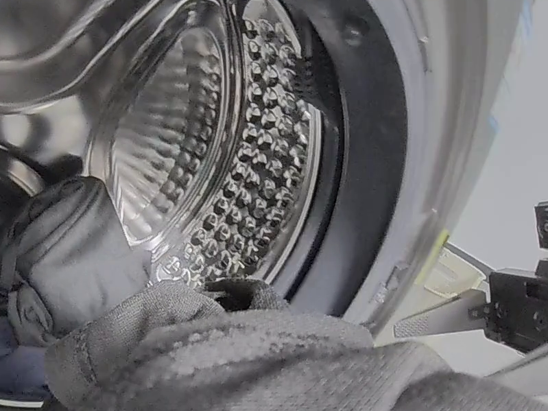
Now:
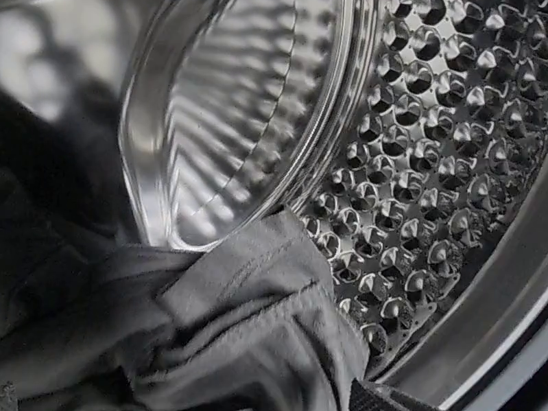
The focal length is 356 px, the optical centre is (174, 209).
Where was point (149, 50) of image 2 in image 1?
[98, 124]
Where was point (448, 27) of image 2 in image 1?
[282, 86]
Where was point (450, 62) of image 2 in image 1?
[284, 108]
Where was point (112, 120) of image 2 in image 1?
[80, 164]
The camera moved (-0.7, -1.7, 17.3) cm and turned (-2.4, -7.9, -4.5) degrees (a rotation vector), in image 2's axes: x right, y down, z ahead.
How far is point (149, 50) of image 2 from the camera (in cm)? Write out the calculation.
Match in image 1: (98, 124)
Lens distortion: too large to triangulate
Estimated depth ≈ 20.0 cm
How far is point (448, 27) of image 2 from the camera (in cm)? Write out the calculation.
Match in image 1: (282, 86)
Lens distortion: too large to triangulate
Estimated depth ≈ 20.5 cm
